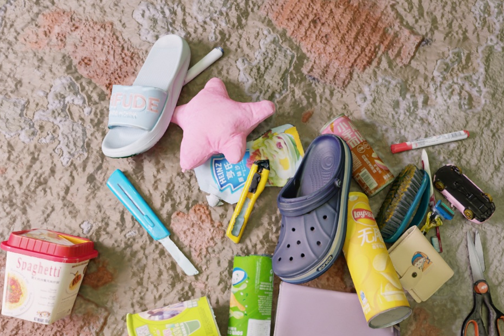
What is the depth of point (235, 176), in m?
0.84
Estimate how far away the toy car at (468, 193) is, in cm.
87.9
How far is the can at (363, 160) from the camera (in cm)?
86.6
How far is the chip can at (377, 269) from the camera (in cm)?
78.8
